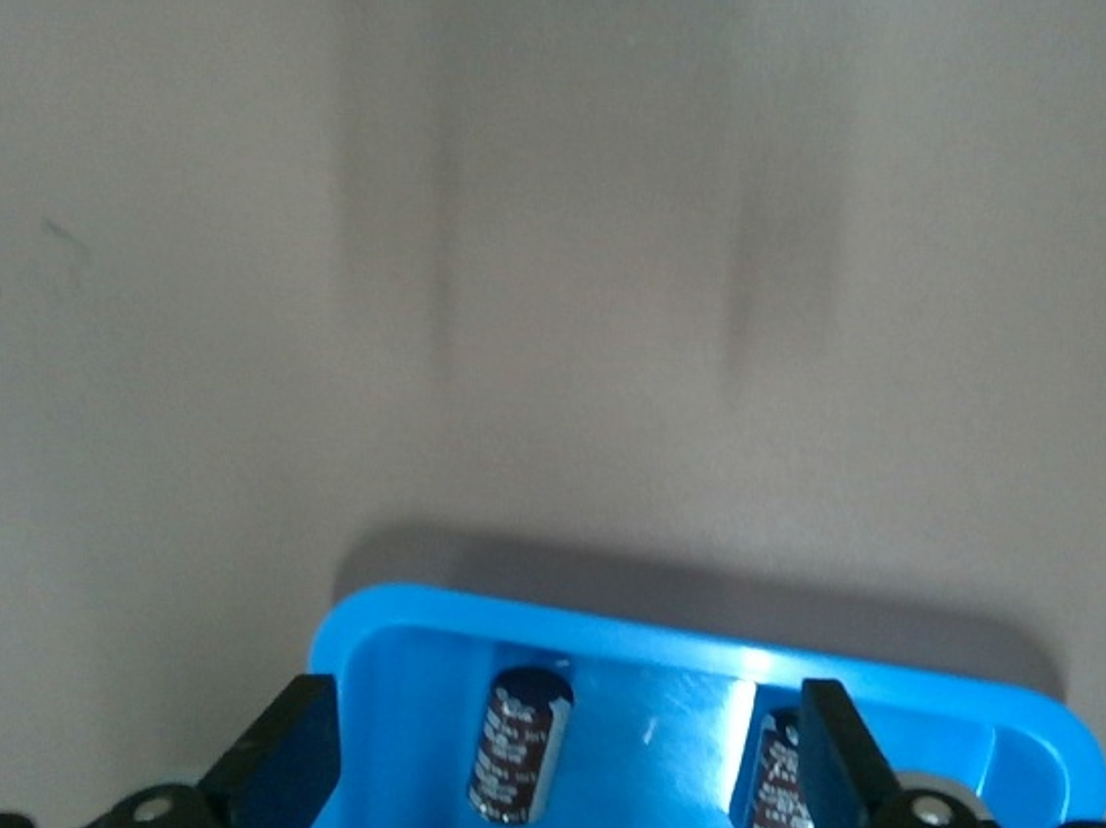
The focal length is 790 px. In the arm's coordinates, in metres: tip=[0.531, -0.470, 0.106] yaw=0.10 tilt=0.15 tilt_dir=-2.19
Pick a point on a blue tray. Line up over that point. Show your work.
Blue tray: at (641, 820)
Spot straight below the gripper: (622, 534)
Offset right in the picture: about 0.006 m
Offset up in the picture: about -0.115 m
Picture right, in the arm's axes = (cos(yaw), sin(yaw)) = (cos(0.10), sin(0.10)) = (0.995, 0.100)
Picture up, in the arm's axes = (-sin(yaw), cos(yaw)) = (-0.100, 0.995)
Move = offset right * picture right + offset up * picture up = 0.006 * (0.995, 0.100) + (-0.115) * (-0.100, 0.995) = (0.017, -0.114) m
Target = tip + move = (0.531, -0.470) + (0.017, -0.114) = (0.548, -0.584) m
Distance to move = sqrt(0.017^2 + (-0.114)^2) = 0.115 m
Lined up to begin with (within 0.02 m)? 0.115 >= 0.02, so no
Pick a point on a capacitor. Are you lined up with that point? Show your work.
Capacitor: at (527, 707)
Spot straight below the gripper: (622, 534)
Offset right in the picture: about -0.030 m
Offset up in the picture: about -0.052 m
Picture right, in the arm's axes = (cos(yaw), sin(yaw)) = (cos(0.10), sin(0.10)) = (0.995, 0.100)
Picture up, in the arm's axes = (-sin(yaw), cos(yaw)) = (-0.100, 0.995)
Move = offset right * picture right + offset up * picture up = -0.030 * (0.995, 0.100) + (-0.052) * (-0.100, 0.995) = (-0.025, -0.055) m
Target = tip + move = (0.531, -0.470) + (-0.025, -0.055) = (0.506, -0.525) m
Distance to move = sqrt((-0.025)^2 + (-0.055)^2) = 0.060 m
Lined up (within 0.02 m)? 0.060 >= 0.02, so no
